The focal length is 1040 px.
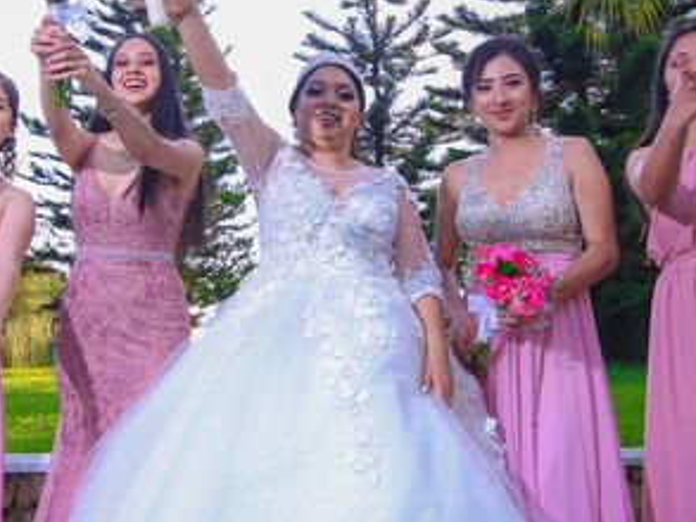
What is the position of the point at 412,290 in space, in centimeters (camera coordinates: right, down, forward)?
(20, 9, 340)

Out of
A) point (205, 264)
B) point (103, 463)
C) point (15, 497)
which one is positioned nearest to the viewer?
point (103, 463)

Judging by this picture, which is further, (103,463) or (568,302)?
(568,302)

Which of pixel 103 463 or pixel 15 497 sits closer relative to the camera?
pixel 103 463

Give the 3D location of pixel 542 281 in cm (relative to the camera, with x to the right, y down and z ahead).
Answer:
(61, 6, 342)

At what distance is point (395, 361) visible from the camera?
3034 mm

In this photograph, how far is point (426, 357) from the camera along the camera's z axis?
10.6 feet

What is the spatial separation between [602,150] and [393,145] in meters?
5.48

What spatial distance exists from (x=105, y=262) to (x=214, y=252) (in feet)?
70.8

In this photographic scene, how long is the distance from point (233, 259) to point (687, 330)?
21940 mm

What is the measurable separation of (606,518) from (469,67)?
64.9 inches

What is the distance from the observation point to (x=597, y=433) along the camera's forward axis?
11.4 ft

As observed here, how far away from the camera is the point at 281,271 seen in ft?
10.8

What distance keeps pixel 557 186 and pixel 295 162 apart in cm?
91

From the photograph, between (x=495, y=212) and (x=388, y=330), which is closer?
(x=388, y=330)

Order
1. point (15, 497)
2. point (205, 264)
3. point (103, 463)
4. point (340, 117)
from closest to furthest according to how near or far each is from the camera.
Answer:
1. point (103, 463)
2. point (340, 117)
3. point (15, 497)
4. point (205, 264)

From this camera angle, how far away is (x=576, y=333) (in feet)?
11.8

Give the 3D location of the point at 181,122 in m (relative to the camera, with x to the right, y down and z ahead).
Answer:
(-0.65, -0.55, 4.00)

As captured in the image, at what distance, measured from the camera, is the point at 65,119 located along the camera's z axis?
11.8ft

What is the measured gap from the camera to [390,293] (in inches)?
128

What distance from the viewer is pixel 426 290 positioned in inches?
133

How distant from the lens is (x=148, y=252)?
12.4ft

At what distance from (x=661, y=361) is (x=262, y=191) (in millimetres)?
1513
